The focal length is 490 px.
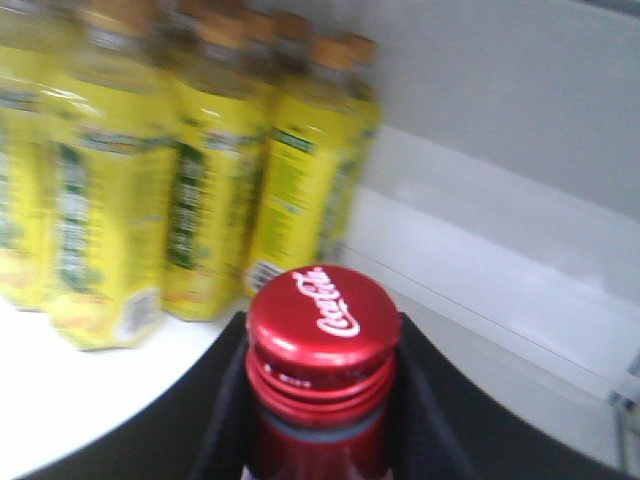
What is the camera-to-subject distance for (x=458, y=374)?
89mm

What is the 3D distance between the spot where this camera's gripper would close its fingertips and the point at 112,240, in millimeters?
214

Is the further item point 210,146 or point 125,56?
point 210,146

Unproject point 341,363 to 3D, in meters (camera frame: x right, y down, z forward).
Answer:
(0.004, 0.023, 0.081)

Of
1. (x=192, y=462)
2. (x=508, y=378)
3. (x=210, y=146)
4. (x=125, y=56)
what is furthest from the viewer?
(x=508, y=378)

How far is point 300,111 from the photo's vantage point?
1.156 ft

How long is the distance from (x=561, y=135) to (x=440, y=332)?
205 millimetres

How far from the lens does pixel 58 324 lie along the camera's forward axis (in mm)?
326

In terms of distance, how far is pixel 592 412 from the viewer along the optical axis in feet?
1.40

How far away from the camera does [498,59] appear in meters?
0.39

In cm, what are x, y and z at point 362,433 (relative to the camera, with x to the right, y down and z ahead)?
(0.8, 3.8, 9.0)

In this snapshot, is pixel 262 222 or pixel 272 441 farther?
pixel 262 222

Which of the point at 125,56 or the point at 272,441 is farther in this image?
the point at 125,56

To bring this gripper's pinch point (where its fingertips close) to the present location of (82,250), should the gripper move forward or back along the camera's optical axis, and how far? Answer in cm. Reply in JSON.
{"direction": "forward", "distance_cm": 17.4}

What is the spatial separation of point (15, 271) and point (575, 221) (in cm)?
41.3

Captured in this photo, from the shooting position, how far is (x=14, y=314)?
0.34m

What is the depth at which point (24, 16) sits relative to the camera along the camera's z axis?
0.29 metres

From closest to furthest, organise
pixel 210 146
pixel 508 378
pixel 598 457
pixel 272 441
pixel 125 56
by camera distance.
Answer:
pixel 272 441 → pixel 125 56 → pixel 210 146 → pixel 598 457 → pixel 508 378

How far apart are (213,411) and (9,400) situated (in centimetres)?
27.7

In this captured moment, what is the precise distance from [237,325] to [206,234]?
0.25 meters

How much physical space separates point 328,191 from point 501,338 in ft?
0.72

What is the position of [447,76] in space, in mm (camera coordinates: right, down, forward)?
(105, -122, 408)

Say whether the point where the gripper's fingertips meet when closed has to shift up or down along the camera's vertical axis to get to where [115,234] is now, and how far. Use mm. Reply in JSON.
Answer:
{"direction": "up", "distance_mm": 24}

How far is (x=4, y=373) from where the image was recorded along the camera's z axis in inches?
11.86

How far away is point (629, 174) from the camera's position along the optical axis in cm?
36.7

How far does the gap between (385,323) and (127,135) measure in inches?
8.79

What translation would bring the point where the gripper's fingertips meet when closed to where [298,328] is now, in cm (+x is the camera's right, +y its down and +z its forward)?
(-0.4, -1.2, -3.4)
